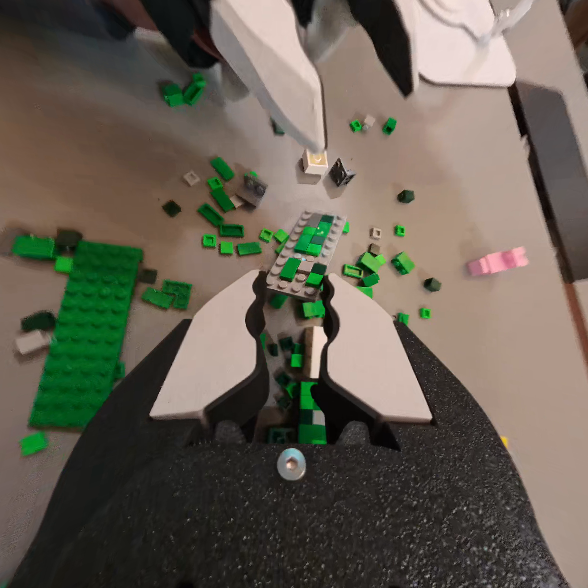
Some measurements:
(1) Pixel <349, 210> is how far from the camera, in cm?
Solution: 20.2
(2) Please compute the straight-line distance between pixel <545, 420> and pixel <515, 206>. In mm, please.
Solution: 212
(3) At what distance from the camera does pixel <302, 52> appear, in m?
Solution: 0.088
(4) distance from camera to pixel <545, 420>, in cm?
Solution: 22.5
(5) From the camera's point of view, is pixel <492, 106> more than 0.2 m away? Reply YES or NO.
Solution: YES
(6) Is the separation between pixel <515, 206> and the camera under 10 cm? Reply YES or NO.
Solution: NO
